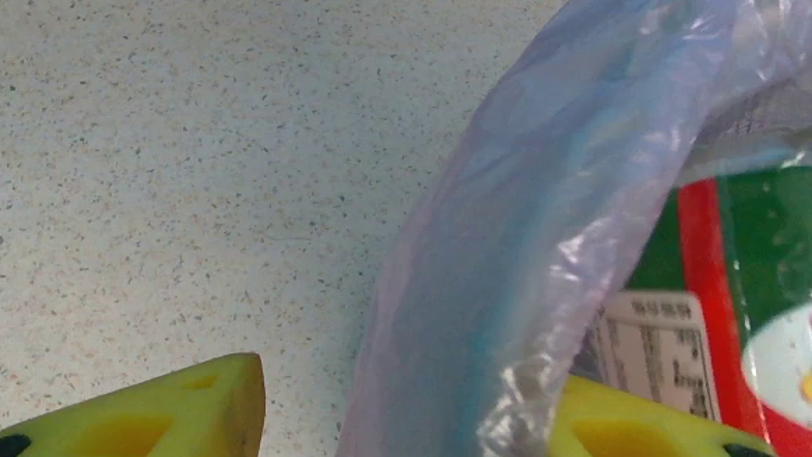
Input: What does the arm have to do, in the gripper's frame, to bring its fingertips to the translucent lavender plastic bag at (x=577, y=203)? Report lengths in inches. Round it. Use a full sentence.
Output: From the current fingertip position, the translucent lavender plastic bag at (x=577, y=203) is reached by moving 1 in to the right, 2 in up and 1 in back.
